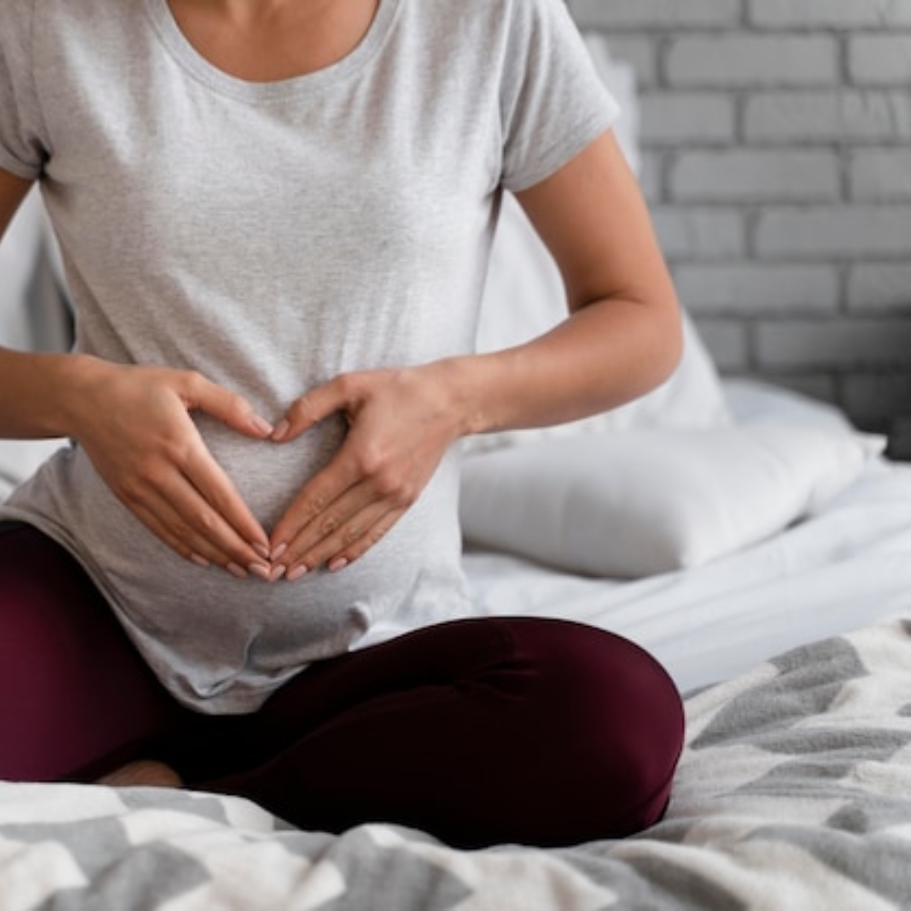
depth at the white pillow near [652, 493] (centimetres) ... 281
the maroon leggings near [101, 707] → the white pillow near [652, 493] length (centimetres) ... 83
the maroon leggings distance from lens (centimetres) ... 219
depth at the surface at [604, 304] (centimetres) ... 229
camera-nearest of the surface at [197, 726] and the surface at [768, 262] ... surface at [197, 726]
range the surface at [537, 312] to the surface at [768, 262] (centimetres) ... 70
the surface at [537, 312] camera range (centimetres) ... 337
